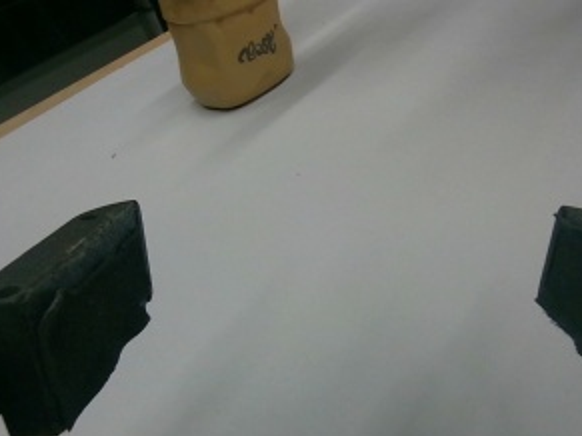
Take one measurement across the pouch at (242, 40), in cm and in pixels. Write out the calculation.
True size ~ 7.8 cm
Endpoints: (178, 60), (285, 28)
Size in pixels = sqrt((285 - 178)**2 + (60 - 28)**2) = 112 px
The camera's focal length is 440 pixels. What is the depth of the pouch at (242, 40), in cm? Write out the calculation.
Distance from the camera = focal length * true size / size in pixels = 440 * 7.8 / 112 = 30.6 cm
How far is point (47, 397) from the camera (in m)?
0.069
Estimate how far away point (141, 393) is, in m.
0.162
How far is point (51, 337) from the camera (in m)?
0.068
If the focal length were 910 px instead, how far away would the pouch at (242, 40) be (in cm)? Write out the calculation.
Distance from the camera = focal length * true size / size in pixels = 910 * 7.8 / 112 = 63.4 cm
